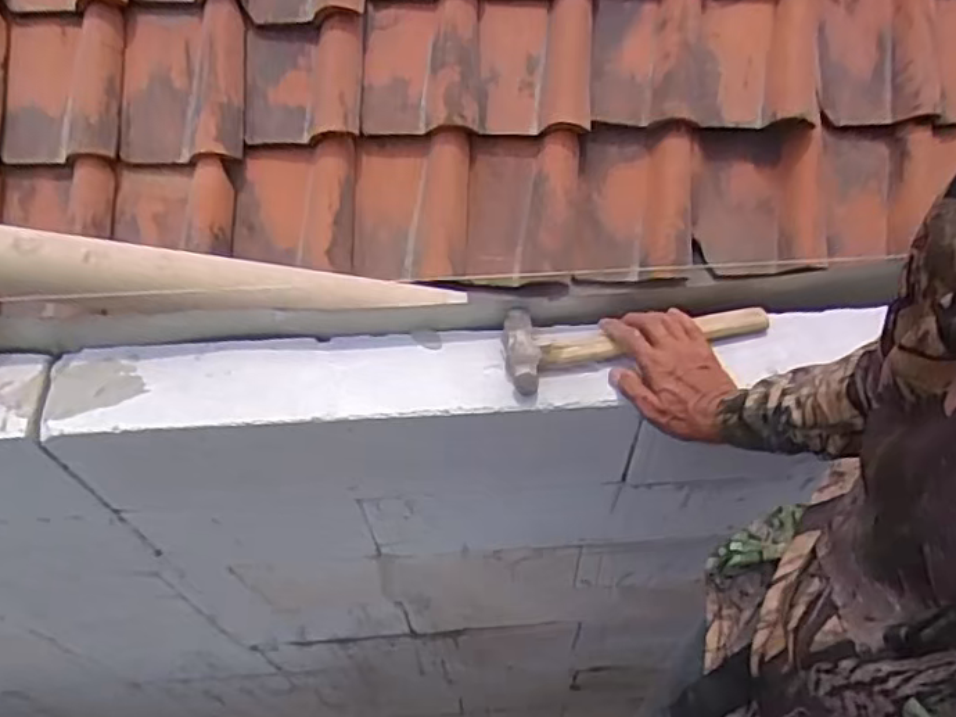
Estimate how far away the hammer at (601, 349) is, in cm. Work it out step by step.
Edge pixels: (502, 337), (766, 332)
Real size parallel to the image plane ≈ 27.2 cm
Size in the image = √((766 − 502)² + (337 − 332)²) = 264 px
Focal length ≈ 770 px
Depth = focal length × real size / size in the image = 770 × 27.2 / 264 = 79.3 cm
